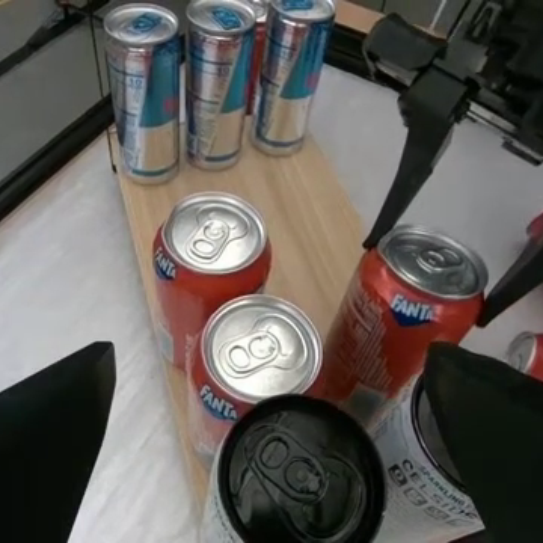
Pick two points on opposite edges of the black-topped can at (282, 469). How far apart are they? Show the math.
Physical size ≈ 5.4 cm
Edge pixels: (214, 469), (382, 469)
Size in pixels = 382 − 214 = 168 px
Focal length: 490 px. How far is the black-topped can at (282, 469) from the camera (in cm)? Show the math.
Depth = focal length × physical size / size in pixels = 490 × 5.4 / 168 = 15.8 cm
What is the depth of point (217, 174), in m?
0.45
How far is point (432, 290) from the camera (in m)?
0.22
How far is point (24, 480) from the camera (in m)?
0.07
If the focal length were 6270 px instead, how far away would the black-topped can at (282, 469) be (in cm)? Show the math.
Depth = focal length × physical size / size in pixels = 6270 × 5.4 / 168 = 201.5 cm
